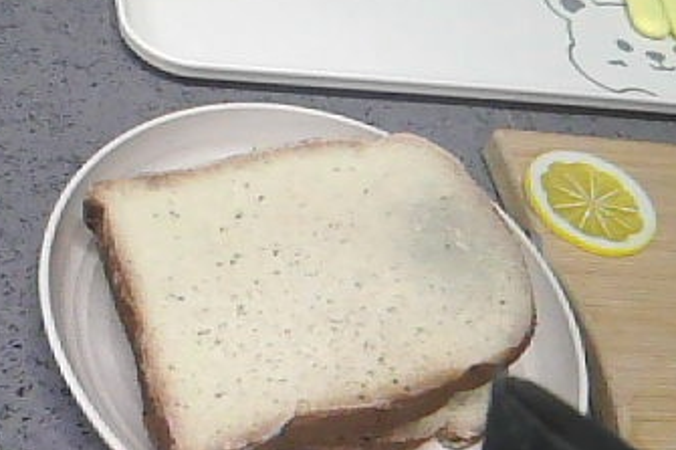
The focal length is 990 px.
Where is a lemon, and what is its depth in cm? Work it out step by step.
Location: (586, 198)
Endpoints: (527, 170), (654, 233)
Size in the image = sqrt((654 - 527)**2 + (233 - 170)**2) = 142 px
True size ~ 6.0 cm
Depth = focal length * true size / size in the image = 990 * 6.0 / 142 = 41.8 cm
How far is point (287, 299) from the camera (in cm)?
32.1
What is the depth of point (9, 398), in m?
0.327
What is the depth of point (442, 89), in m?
0.480
